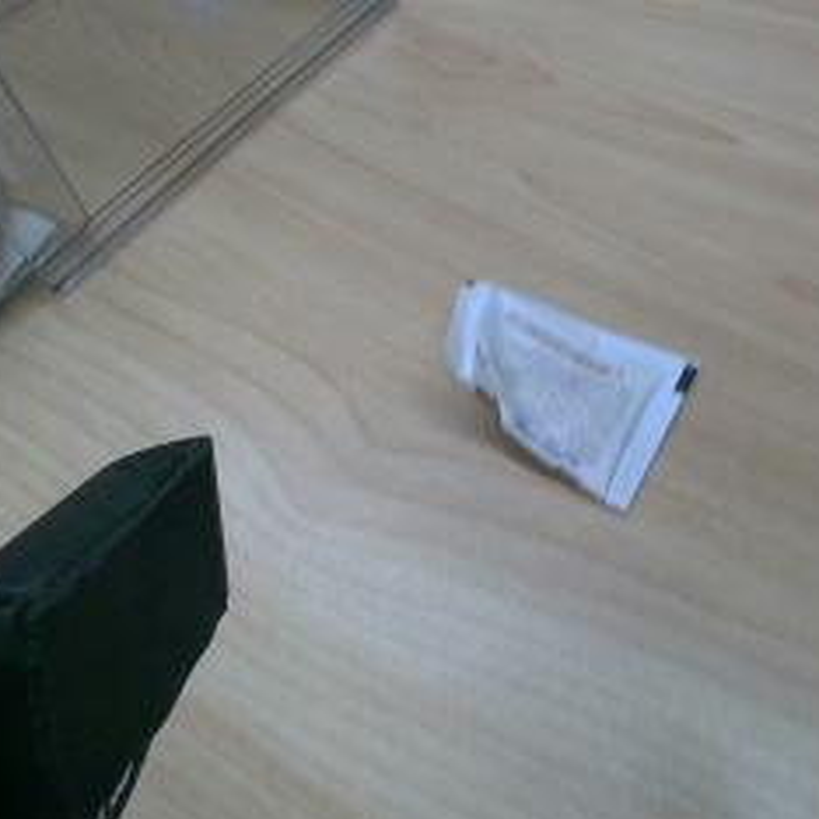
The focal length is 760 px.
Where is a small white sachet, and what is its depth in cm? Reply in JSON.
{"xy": [561, 386], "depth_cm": 19.9}
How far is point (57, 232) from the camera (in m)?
0.235
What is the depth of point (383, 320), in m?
0.222
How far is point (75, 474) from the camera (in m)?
0.199
